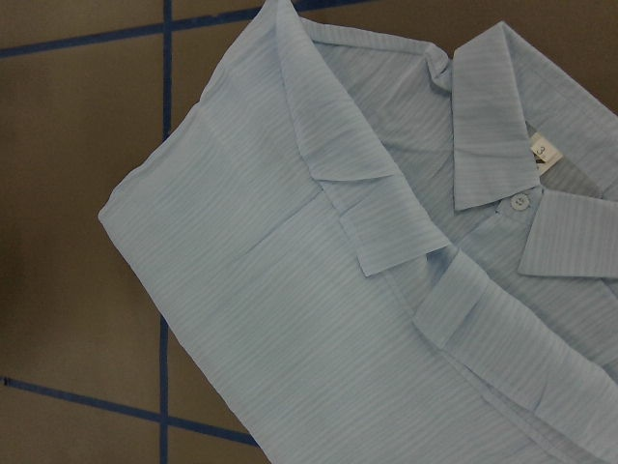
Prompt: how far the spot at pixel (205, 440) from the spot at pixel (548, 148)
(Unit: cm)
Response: It comes to 40.0 cm.

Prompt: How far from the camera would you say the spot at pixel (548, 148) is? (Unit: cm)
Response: 32.5 cm from the camera.

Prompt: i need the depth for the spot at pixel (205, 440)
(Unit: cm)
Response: 43.8 cm, roughly.

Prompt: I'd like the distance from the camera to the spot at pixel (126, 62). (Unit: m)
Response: It's roughly 0.457 m from the lens.

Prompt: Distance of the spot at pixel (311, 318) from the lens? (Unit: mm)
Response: About 391 mm from the camera.

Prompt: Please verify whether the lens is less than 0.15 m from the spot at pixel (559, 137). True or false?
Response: False

